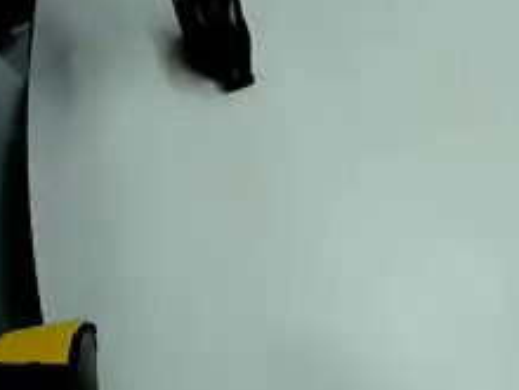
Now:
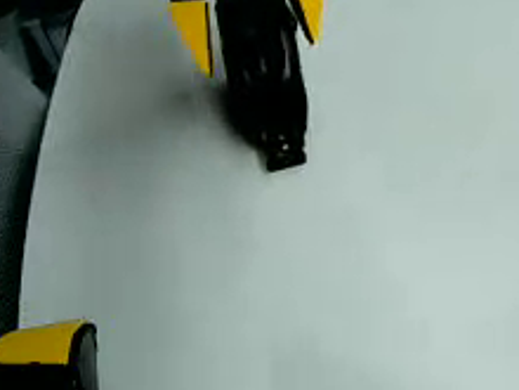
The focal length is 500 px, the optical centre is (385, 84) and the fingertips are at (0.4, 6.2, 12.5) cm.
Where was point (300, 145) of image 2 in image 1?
[249, 70]
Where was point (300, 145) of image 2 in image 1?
[249, 70]
